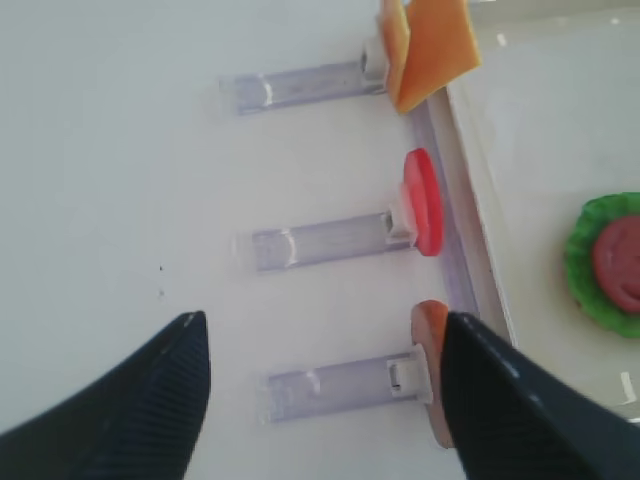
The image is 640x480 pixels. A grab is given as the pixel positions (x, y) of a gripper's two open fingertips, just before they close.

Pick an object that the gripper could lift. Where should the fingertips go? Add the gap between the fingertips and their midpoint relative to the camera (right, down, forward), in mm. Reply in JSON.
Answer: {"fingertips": [[387, 192], [447, 209]], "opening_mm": 45, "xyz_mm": [70, -13, 359]}

